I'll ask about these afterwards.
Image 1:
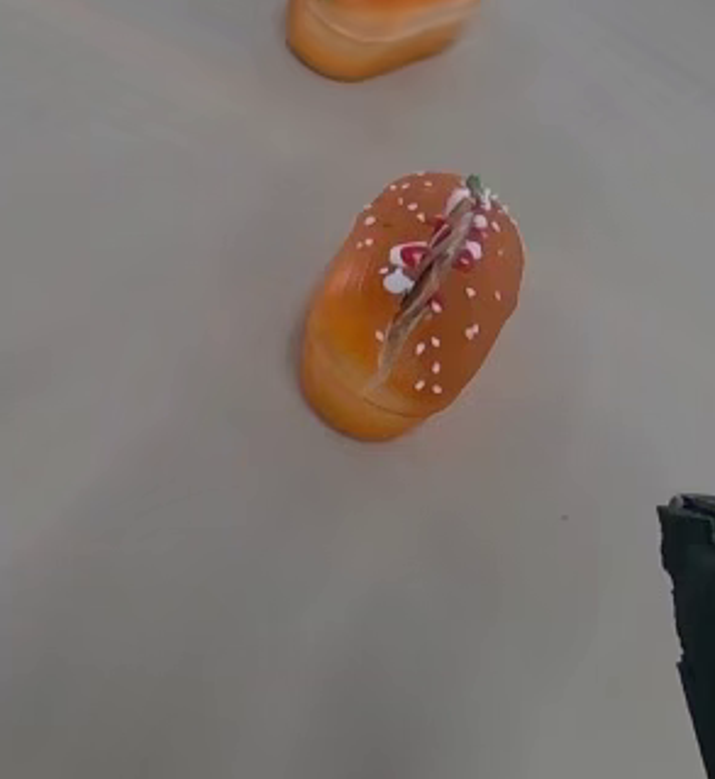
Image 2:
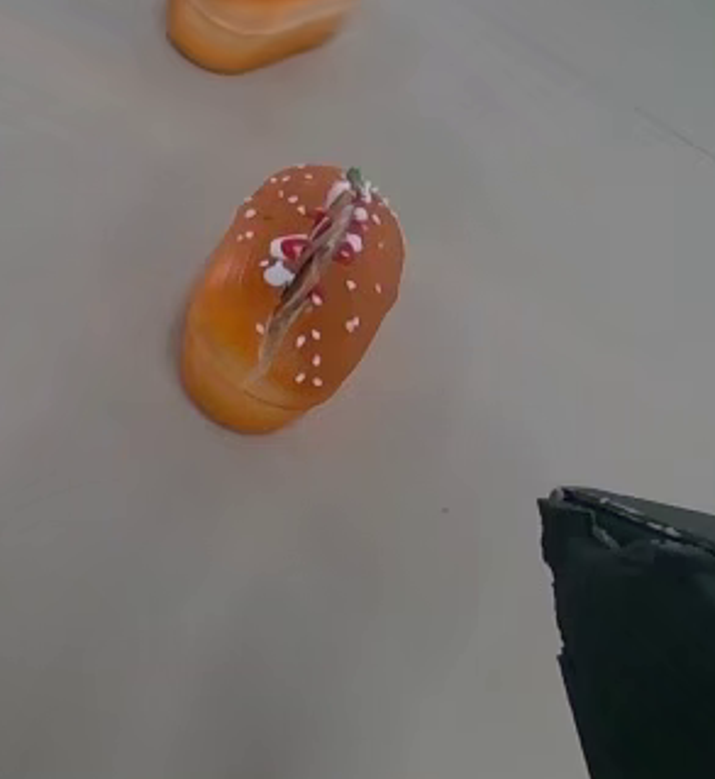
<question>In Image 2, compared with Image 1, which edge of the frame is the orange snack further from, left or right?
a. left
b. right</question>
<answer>b. right</answer>
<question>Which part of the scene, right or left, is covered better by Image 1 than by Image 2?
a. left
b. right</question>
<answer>a. left</answer>
